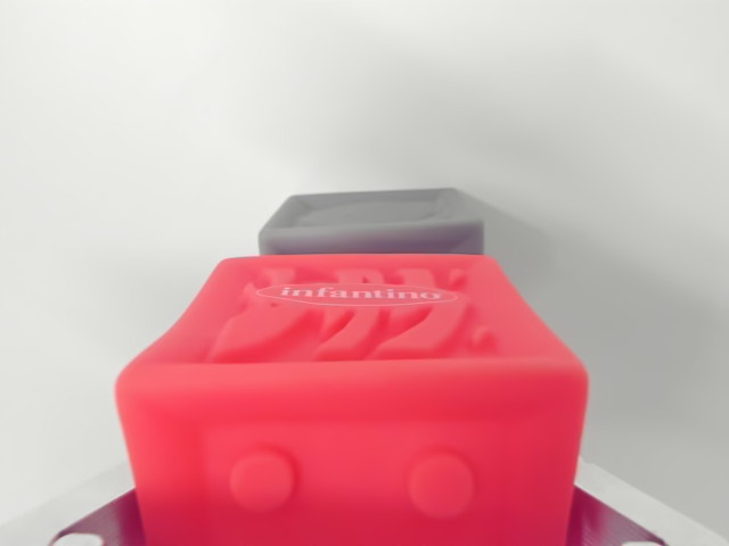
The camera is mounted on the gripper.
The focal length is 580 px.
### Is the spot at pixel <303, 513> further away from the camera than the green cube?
Not visible.

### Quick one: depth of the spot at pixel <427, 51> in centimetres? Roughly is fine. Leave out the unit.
17

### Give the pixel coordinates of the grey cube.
<374, 222>

